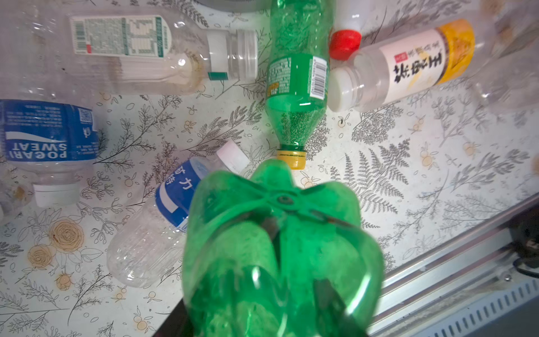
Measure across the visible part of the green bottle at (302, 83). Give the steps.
Real size ≈ 5.5 cm
Endpoints: (266, 82), (326, 85)
Apparent size = √((326 − 266)² + (85 − 82)²) = 60 px
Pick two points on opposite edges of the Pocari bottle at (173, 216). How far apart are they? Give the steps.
Real size ≈ 16.0 cm
Endpoints: (118, 279), (237, 145)
Apparent size = √((237 − 118)² + (279 − 145)²) = 179 px
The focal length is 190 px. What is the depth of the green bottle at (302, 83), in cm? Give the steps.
Depth = focal length × real size / apparent size = 190 × 5.5 / 60 = 17.4 cm
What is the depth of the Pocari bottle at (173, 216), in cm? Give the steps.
Depth = focal length × real size / apparent size = 190 × 16.0 / 179 = 17.0 cm
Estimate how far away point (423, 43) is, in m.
0.170
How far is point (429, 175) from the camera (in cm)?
24.3
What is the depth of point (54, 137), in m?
0.162
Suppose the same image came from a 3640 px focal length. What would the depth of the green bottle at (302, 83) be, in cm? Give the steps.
Depth = focal length × real size / apparent size = 3640 × 5.5 / 60 = 333.7 cm
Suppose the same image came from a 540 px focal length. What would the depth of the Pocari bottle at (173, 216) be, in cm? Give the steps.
Depth = focal length × real size / apparent size = 540 × 16.0 / 179 = 48.3 cm
